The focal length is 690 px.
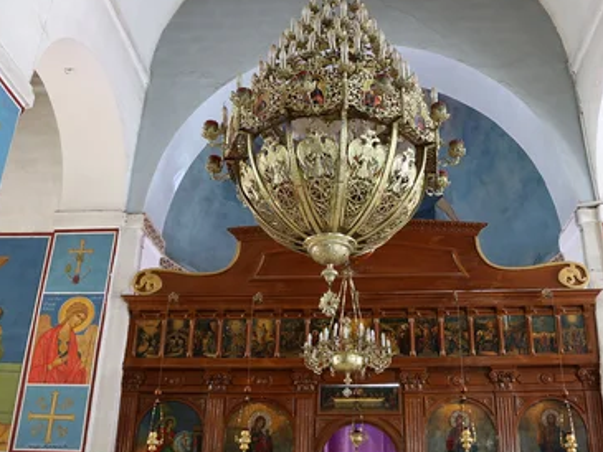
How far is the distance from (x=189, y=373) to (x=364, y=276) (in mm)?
2230

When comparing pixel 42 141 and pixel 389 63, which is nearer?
pixel 389 63

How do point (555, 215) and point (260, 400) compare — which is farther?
point (555, 215)

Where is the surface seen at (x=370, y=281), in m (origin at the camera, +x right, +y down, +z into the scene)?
(0.79, 0.63, 7.87)

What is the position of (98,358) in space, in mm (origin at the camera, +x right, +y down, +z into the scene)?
(-2171, 1425, 7570)

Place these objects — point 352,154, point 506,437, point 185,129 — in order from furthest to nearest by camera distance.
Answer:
point 185,129, point 506,437, point 352,154

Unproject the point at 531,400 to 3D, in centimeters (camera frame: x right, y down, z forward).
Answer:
(247, 187, 735)

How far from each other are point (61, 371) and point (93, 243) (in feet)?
4.85

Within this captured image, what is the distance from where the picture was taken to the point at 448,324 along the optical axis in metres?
7.68

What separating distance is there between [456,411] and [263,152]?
14.7ft

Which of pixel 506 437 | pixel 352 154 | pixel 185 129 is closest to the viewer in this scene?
pixel 352 154

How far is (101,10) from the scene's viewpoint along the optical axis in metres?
7.40

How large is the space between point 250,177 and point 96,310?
4213 mm

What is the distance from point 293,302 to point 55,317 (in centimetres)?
261

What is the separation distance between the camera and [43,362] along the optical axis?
7.58m

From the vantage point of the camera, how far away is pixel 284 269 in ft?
26.4

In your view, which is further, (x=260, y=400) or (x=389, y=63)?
(x=260, y=400)

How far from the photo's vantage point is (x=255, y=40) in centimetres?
906

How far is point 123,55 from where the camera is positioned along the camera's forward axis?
321 inches

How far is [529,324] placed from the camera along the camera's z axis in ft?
24.8

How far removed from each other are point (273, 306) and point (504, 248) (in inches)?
170

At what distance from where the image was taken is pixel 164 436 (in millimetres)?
7512

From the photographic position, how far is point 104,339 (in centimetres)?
771
